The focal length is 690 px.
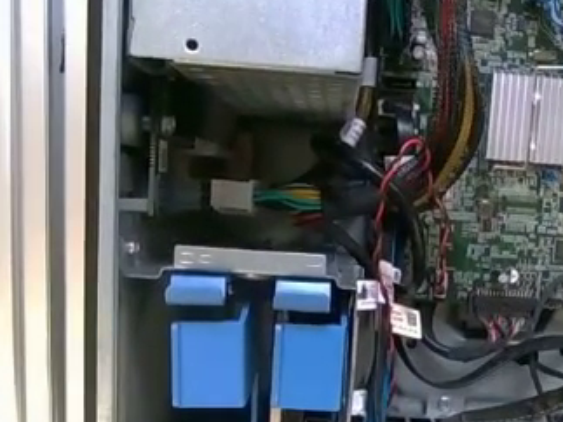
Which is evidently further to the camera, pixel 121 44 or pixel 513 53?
pixel 513 53

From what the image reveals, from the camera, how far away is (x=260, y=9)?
0.629 ft

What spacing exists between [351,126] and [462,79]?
6.6cm

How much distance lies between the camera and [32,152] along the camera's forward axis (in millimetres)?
362

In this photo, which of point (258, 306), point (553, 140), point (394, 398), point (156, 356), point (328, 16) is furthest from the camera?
point (394, 398)

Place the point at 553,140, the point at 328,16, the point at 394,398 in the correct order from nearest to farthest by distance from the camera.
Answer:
the point at 328,16
the point at 553,140
the point at 394,398

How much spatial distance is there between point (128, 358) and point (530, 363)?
204 mm

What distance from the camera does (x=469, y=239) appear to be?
0.33m

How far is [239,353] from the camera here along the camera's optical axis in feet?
0.67

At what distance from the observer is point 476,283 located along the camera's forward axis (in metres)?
0.33

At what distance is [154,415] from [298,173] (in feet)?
0.45

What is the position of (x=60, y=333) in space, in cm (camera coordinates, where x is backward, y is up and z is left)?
(-36.3, -6.3, 11.2)

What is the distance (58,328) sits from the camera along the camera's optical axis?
0.36 meters

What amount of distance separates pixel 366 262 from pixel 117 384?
11.6 cm

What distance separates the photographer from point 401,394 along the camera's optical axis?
35.0cm

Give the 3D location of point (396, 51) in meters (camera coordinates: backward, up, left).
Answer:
(-0.330, 0.074, -0.055)

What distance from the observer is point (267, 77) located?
20.7cm

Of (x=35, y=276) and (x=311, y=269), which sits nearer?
(x=311, y=269)

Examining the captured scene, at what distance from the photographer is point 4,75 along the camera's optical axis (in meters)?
0.36

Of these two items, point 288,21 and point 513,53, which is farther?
point 513,53

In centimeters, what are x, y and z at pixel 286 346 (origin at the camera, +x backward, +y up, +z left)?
(-20.3, -4.0, -0.2)

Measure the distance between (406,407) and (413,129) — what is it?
0.14 metres

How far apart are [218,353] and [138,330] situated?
1.16 inches
